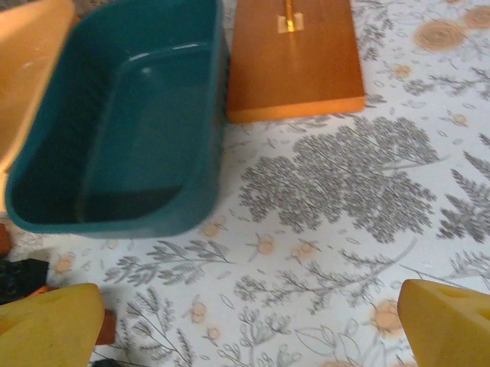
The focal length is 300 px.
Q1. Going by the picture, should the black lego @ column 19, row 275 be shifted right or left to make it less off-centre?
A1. right

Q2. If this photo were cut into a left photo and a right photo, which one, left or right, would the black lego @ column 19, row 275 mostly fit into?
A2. left

